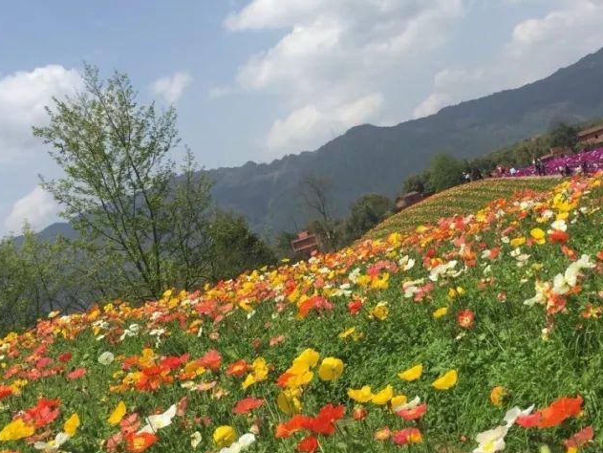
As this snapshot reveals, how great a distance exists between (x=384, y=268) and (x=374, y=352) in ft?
5.54

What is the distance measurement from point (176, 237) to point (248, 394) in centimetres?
2307

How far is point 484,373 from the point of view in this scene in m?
4.27

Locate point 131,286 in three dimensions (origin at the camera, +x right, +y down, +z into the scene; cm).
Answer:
(-671, 234, 2540)

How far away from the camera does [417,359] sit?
15.7 ft

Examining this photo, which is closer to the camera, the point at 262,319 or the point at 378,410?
the point at 378,410

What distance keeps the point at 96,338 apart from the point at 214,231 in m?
24.6

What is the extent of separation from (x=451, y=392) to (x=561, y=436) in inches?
36.3

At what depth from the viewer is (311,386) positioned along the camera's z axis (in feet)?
16.2

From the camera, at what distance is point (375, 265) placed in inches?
274

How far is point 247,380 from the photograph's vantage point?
3.85 meters

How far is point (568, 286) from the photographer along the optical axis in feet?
11.9

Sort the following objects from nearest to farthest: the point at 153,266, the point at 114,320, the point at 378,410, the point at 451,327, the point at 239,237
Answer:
the point at 378,410, the point at 451,327, the point at 114,320, the point at 153,266, the point at 239,237

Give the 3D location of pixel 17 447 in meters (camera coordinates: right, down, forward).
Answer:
(-1.83, 1.43, 4.26)

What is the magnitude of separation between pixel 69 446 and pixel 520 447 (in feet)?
8.87

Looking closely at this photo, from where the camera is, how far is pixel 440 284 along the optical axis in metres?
5.86

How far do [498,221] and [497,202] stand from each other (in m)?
2.49

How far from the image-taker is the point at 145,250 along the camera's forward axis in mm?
25899

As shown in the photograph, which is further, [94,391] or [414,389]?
[94,391]

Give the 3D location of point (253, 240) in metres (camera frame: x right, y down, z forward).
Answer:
(-3.98, 1.13, 53.19)

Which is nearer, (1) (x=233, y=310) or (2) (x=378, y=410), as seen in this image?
(2) (x=378, y=410)

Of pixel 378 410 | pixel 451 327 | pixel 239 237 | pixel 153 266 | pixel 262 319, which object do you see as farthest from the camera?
pixel 239 237

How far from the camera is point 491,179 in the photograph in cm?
3808
